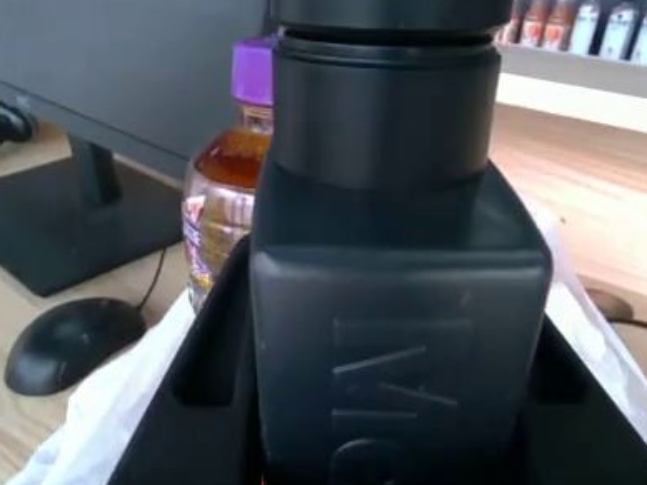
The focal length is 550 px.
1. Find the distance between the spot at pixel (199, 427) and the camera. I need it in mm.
73 mm
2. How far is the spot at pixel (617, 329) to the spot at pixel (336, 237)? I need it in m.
0.401 m
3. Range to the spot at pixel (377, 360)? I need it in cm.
6.4 cm
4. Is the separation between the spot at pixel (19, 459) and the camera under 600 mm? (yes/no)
yes
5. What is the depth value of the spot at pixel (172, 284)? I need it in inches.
16.8 in
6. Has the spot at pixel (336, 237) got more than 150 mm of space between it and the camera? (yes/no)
no
